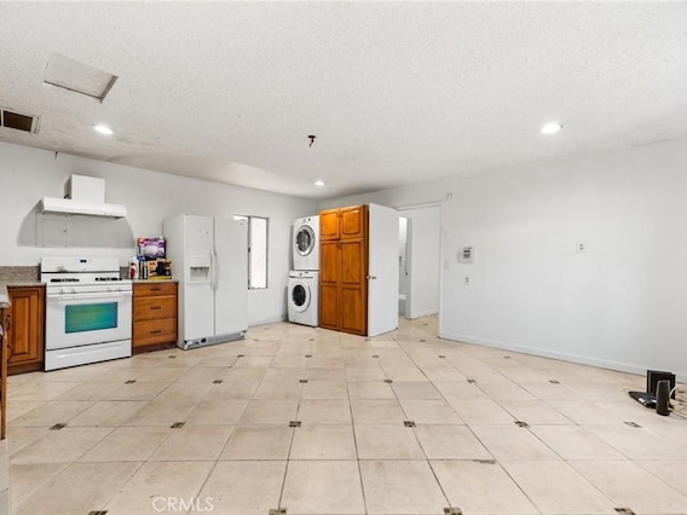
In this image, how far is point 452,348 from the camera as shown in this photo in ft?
15.3

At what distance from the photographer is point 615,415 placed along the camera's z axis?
2.68 meters

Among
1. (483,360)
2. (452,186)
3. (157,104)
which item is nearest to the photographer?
(157,104)

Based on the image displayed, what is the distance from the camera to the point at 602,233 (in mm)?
3922

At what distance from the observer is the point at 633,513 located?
64.1 inches

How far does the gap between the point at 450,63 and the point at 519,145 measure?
2046 millimetres

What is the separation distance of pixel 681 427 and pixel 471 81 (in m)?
3.08

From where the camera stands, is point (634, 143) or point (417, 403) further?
point (634, 143)

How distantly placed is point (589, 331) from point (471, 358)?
1436 mm

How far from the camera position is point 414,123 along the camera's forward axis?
3.09 metres

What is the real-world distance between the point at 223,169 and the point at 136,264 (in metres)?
1.83

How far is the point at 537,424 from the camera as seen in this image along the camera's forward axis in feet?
8.18

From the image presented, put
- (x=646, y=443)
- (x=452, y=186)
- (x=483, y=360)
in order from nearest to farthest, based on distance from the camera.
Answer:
(x=646, y=443)
(x=483, y=360)
(x=452, y=186)

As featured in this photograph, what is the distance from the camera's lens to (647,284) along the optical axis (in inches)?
144

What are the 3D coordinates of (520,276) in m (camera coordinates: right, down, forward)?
(2.49, 0.26, 4.53)

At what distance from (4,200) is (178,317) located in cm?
241

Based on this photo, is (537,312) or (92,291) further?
(537,312)

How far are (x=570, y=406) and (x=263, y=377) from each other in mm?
2895

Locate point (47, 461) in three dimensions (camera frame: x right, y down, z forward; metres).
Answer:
(-1.82, 1.25, 1.90)

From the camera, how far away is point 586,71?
225 cm

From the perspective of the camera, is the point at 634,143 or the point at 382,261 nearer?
the point at 634,143

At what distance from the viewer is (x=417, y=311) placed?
23.6 ft

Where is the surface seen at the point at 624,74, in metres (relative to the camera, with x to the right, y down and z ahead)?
(1.97, -1.29, 2.28)
